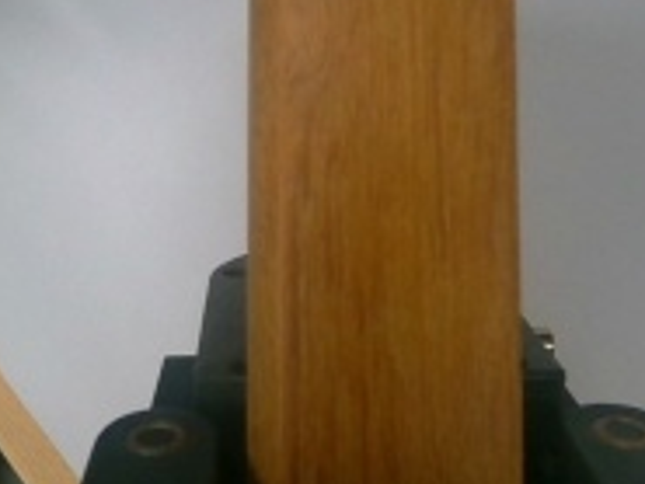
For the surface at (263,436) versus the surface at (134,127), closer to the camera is the surface at (263,436).
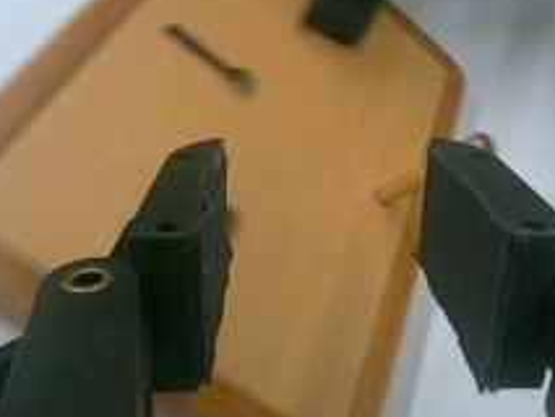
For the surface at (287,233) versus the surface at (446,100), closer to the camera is the surface at (287,233).
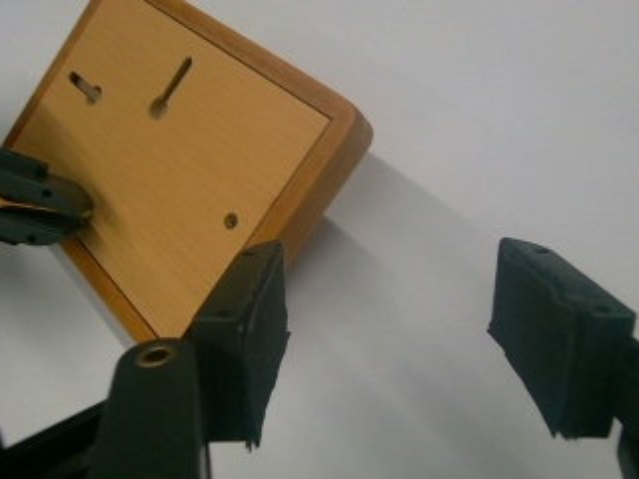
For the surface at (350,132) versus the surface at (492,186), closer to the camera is the surface at (350,132).
